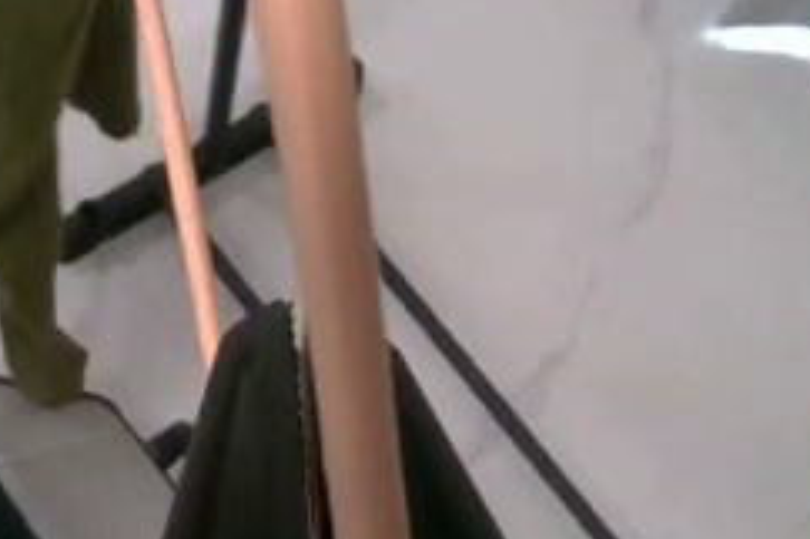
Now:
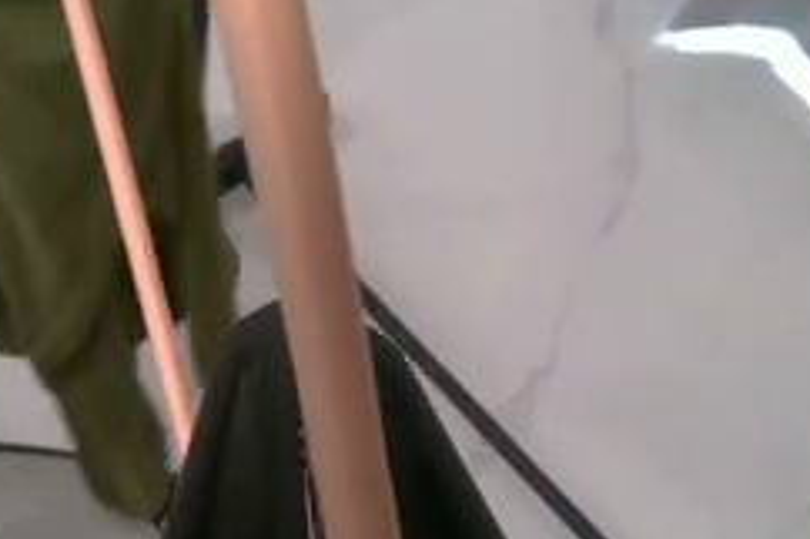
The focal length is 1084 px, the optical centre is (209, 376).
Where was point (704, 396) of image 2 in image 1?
[717, 394]
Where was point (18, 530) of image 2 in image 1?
[21, 465]
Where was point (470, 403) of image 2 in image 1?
[481, 382]
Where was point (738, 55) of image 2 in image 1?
[783, 55]
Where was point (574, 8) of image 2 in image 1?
out of view
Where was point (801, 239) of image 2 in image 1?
out of view
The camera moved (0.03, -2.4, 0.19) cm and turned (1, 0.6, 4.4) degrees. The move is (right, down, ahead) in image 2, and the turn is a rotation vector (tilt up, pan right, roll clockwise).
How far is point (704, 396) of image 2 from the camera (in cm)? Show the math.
In image 1: (717, 394)
Lens distortion: small
Corrected for the turn = (717, 394) rotated by (-1, -0.6, -4.4) degrees = (704, 374)
Disparity in y = 374 - 396 = -22 px
Pixels from centre = 374 - 376 = -2 px
Depth = (focal length × move down - pixels from centre × move ahead) / disparity = (1084 × (-2.4) - (-2) × 0.19) / (-22) = (-2601.6 - (-0.38)) / (-22) = -2601.22 / (-22) = 118.2 cm
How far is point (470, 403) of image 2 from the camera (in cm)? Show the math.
In image 1: (481, 382)
Lens distortion: small
Corrected for the turn = (481, 382) rotated by (-1, -0.6, -4.4) degrees = (469, 380)
Disparity in y = 380 - 403 = -23 px
Pixels from centre = 380 - 376 = 4 px
Depth = (focal length × move down - pixels from centre × move ahead) / disparity = (1084 × (-2.4) - 4 × 0.19) / (-23) = (-2601.6 - 0.76) / (-23) = -2602.36 / (-23) = 113.1 cm
